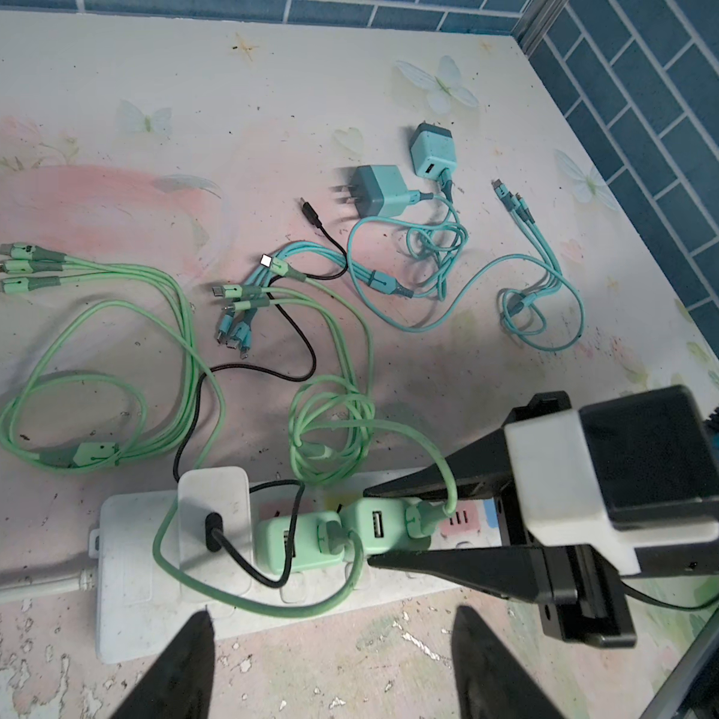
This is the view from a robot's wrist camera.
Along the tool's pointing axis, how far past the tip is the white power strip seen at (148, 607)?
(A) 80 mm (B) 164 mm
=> A
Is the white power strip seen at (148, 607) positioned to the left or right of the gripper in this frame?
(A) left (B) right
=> A
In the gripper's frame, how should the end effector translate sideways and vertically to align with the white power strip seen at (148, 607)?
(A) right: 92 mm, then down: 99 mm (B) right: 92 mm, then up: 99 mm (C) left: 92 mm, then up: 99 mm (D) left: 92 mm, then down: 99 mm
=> D
